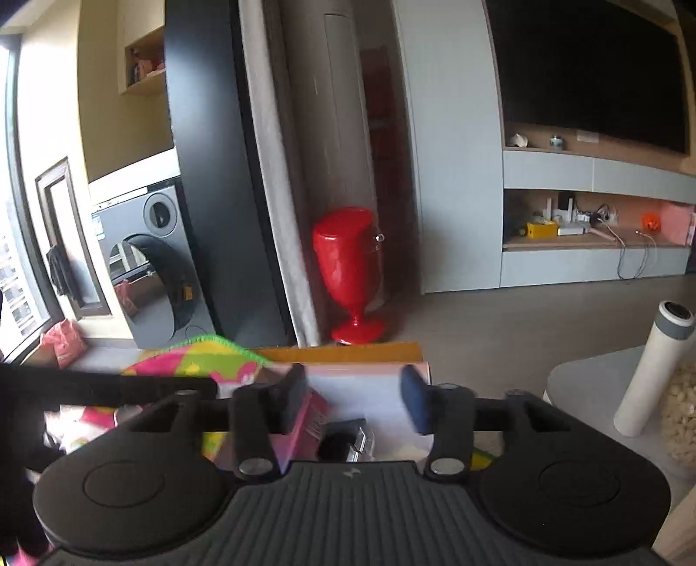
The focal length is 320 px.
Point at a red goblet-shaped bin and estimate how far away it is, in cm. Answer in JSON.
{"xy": [352, 278], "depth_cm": 122.7}
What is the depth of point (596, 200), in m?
1.651
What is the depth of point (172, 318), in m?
1.297
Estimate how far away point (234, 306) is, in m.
1.363
